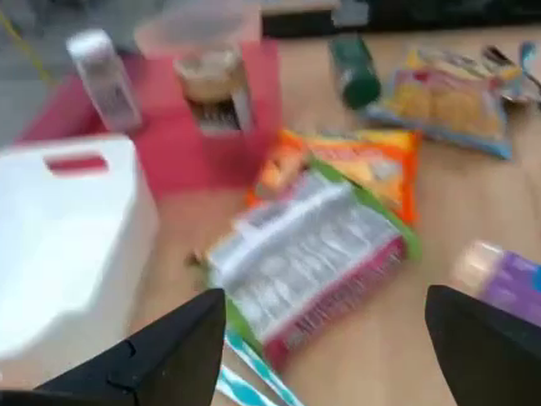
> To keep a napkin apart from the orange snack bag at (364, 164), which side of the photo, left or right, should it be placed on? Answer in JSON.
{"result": "left"}
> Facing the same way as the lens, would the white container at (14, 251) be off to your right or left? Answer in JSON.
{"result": "left"}
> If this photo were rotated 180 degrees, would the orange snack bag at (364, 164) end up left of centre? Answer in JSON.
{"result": "yes"}
